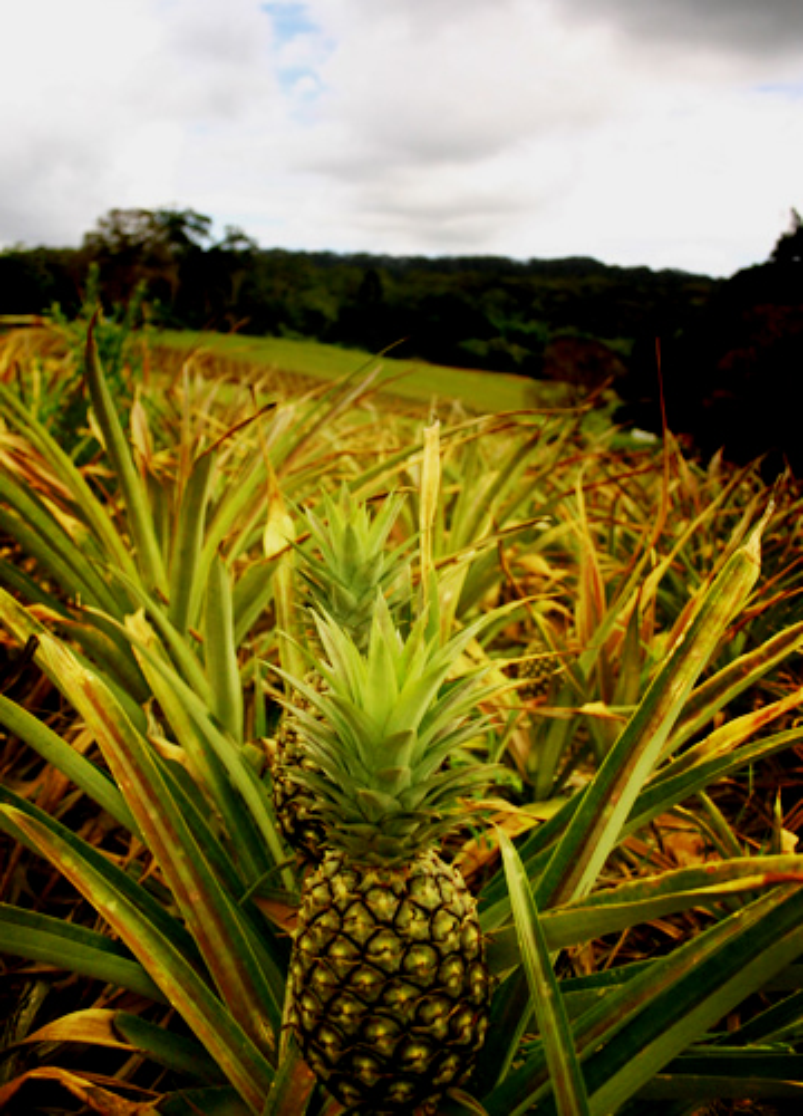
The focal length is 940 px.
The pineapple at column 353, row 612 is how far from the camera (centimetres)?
80.9 centimetres

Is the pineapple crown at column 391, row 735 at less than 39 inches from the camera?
yep

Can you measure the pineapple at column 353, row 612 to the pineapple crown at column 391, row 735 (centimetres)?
26.2 centimetres

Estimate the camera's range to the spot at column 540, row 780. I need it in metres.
1.092 metres

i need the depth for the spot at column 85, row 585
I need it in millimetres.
1071 millimetres

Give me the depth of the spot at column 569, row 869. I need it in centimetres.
66.2 centimetres

